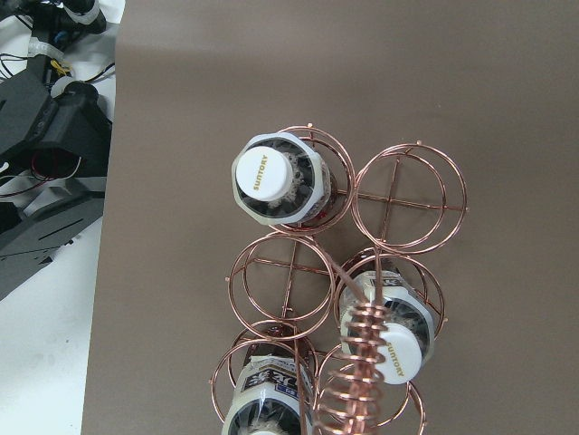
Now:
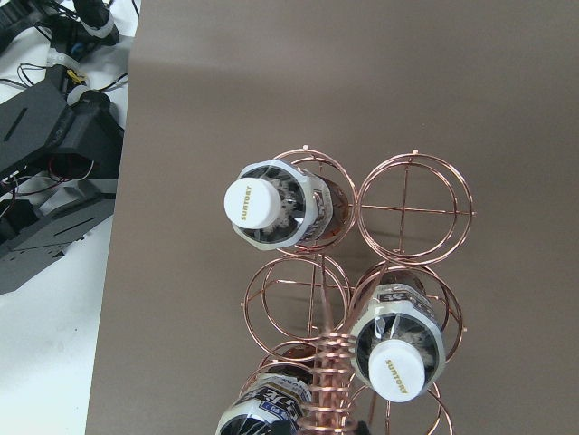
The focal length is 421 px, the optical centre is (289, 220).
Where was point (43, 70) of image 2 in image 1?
[24, 60]
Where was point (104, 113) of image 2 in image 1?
[91, 105]
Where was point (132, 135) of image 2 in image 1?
[121, 127]
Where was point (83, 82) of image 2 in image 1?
[68, 74]
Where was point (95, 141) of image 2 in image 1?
[81, 135]
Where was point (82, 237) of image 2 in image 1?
[71, 241]
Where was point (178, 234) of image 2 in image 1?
[174, 234]
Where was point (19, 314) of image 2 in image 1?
[5, 326]
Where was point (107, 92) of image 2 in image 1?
[94, 84]
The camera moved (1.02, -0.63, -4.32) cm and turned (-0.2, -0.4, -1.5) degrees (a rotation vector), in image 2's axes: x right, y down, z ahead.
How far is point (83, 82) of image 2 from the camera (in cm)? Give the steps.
Match in image 1: (68, 74)
Lens distortion: small
Without the rotation = (68, 74) rotated by (0.2, 0.4, 1.5) degrees = (75, 67)
Shift in y = 67 - 82 = -15 px
Pixels from centre = 67 - 220 = -153 px
Depth = (focal length * move down - pixels from centre * move ahead) / shift = (421 * (-0.63) - (-153) * (-4.32)) / (-15) = (-265.23 - 660.96) / (-15) = -926.19 / (-15) = 61.7 cm
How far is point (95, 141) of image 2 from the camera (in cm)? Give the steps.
Match in image 1: (81, 135)
Lens distortion: small
Without the rotation = (81, 135) rotated by (0.2, 0.4, 1.5) degrees = (87, 128)
Shift in y = 128 - 141 = -13 px
Pixels from centre = 128 - 220 = -92 px
Depth = (focal length * move down - pixels from centre * move ahead) / shift = (421 * (-0.63) - (-92) * (-4.32)) / (-13) = (-265.23 - 397.44) / (-13) = -662.67 / (-13) = 51.0 cm
